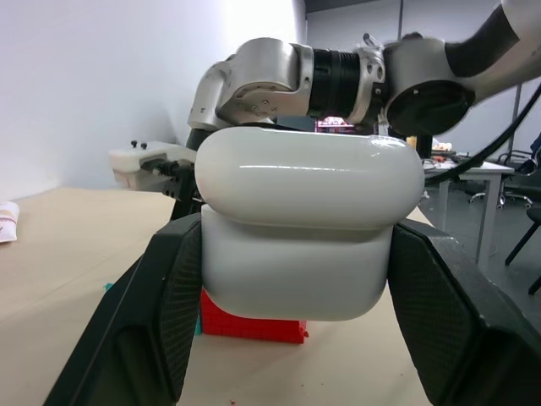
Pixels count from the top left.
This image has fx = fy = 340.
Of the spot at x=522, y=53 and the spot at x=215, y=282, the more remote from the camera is the spot at x=522, y=53.
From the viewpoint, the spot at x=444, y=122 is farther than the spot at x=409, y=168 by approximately 20 centimeters.
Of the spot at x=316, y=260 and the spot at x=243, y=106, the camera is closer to the spot at x=316, y=260.
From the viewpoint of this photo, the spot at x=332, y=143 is 8 centimeters away.
